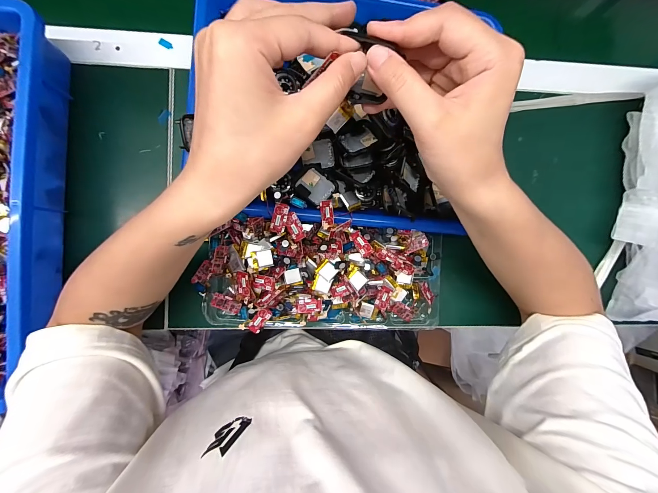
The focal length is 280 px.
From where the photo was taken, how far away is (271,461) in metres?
0.201

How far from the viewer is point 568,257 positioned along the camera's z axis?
0.241 m

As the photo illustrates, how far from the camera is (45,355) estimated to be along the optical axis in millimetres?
211

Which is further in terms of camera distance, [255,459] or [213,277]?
[213,277]

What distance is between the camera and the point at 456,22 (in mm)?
150

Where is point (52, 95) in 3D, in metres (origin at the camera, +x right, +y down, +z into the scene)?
(-0.272, -0.149, 0.280)

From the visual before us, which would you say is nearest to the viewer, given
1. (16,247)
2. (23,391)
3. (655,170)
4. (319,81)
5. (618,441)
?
(319,81)

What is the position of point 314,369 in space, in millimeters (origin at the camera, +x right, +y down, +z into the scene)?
(-16, 136, 313)

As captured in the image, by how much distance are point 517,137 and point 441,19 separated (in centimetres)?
26.4

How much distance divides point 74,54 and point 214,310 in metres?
0.312

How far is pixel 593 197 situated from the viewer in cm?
34.9

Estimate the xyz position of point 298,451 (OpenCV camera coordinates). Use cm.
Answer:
(-2.3, 15.1, 20.9)

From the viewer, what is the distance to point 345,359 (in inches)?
13.71

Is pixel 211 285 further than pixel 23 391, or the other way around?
pixel 211 285

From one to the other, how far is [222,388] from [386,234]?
22.7 cm

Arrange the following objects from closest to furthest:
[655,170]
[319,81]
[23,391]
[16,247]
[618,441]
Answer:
[319,81]
[618,441]
[23,391]
[16,247]
[655,170]

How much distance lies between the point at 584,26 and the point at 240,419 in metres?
1.068

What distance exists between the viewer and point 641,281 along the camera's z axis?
1.077ft

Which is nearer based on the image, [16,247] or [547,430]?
[547,430]

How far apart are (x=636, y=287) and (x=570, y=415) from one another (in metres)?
0.237

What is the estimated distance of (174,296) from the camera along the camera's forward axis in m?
0.321

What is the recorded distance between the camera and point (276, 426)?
22.3cm

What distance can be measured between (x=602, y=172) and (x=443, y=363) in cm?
58.1
